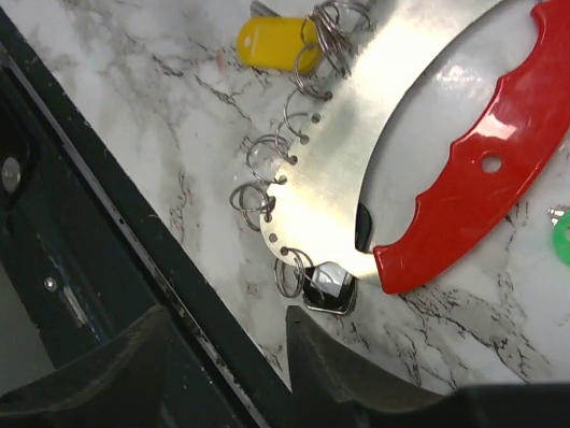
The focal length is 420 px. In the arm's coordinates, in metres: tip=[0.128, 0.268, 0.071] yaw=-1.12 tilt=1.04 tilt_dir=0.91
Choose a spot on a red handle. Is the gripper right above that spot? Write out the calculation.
Red handle: pixel (522, 128)
Spot straight below the gripper: (306, 302)
Gap right in the image: about 0.086 m
Gap up in the image: about 0.063 m
Image right, in the arm's axes = (cos(yaw), sin(yaw)) = (cos(-1.12), sin(-1.12)) = (0.436, -0.900)
Image up, in the arm's axes = (-sin(yaw), cos(yaw)) = (0.900, 0.436)
Move = gap right * image right + gap up * image up = 0.086 * (0.436, -0.900) + 0.063 * (0.900, 0.436) = (0.094, -0.050) m
New position = tip + move = (0.128, 0.268) + (0.094, -0.050) = (0.222, 0.218) m
Distance to move = sqrt(0.094^2 + (-0.050)^2) = 0.106 m
Lined up (within 0.02 m)? 0.106 >= 0.02, so no
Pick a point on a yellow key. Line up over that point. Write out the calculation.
Yellow key: pixel (268, 42)
Spot straight below the gripper: (306, 302)
Gap right in the image: about -0.013 m
Gap up in the image: about 0.122 m
Image right, in the arm's axes = (cos(yaw), sin(yaw)) = (cos(-1.12), sin(-1.12)) = (0.436, -0.900)
Image up, in the arm's axes = (-sin(yaw), cos(yaw)) = (0.900, 0.436)
Move = gap right * image right + gap up * image up = -0.013 * (0.436, -0.900) + 0.122 * (0.900, 0.436) = (0.104, 0.065) m
New position = tip + move = (0.128, 0.268) + (0.104, 0.065) = (0.232, 0.333) m
Distance to move = sqrt(0.104^2 + 0.065^2) = 0.123 m
Lined up to begin with (within 0.02 m)? 0.123 >= 0.02, so no
